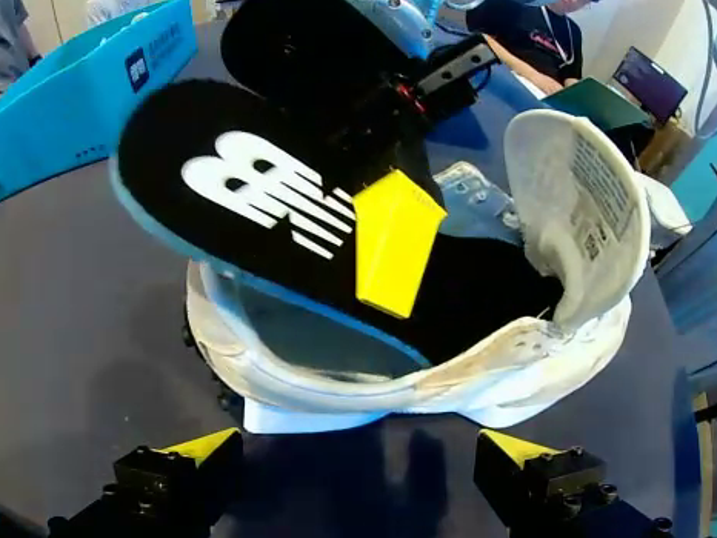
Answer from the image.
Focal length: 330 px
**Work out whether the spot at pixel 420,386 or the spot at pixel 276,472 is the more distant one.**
The spot at pixel 276,472.

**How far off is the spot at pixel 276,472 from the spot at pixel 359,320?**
13.4 cm.

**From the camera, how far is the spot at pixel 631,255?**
6.9 cm.

